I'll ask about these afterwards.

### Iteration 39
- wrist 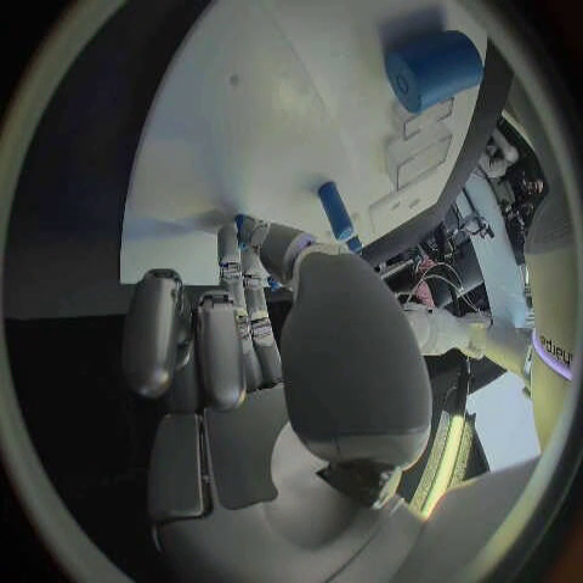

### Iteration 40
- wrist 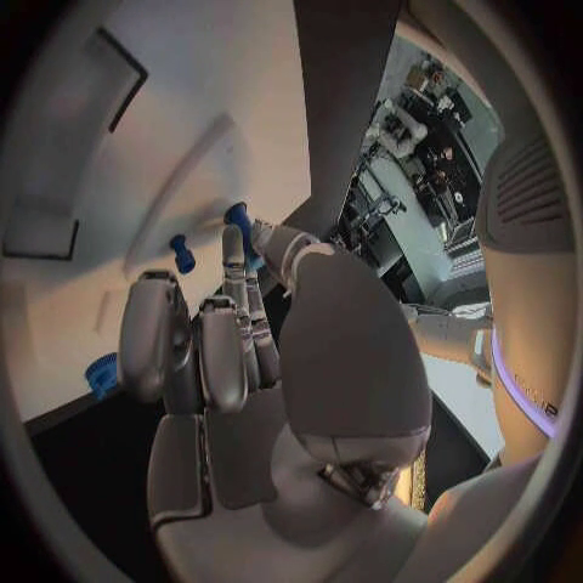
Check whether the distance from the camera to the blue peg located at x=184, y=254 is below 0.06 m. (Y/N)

N

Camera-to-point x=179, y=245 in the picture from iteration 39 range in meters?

0.120 m

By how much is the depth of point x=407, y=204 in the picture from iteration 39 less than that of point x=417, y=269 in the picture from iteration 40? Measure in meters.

2.186 m

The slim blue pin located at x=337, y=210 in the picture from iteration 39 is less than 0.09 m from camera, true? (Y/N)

N

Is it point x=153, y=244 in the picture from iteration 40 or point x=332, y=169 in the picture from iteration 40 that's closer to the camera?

Point x=153, y=244 in the picture from iteration 40

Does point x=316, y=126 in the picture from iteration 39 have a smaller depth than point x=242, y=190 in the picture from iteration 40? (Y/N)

Y

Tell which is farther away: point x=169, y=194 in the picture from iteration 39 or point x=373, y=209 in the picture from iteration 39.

Point x=373, y=209 in the picture from iteration 39

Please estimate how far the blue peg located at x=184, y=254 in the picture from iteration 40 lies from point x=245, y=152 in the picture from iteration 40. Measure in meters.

0.068 m

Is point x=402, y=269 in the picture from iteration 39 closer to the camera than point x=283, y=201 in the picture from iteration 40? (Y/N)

N

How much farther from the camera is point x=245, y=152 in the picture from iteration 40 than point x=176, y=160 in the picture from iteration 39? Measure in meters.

0.025 m

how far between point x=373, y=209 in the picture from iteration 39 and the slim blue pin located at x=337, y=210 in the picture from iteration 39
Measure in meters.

0.118 m

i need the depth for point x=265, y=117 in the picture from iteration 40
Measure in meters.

0.078 m

